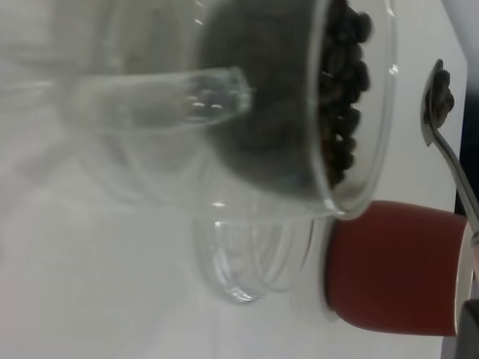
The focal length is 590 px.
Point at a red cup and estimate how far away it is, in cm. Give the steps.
Position in the image: (399, 274)
Edge pixels: (392, 332), (407, 204)
Size in pixels = √((407 - 392)² + (332 - 204)²) = 129 px
Physical size ≈ 8.9 cm
Depth = focal length × physical size / size in pixels = 590 × 8.9 / 129 = 40.7 cm
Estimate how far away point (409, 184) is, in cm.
65.1
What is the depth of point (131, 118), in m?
0.219
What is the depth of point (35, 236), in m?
0.187
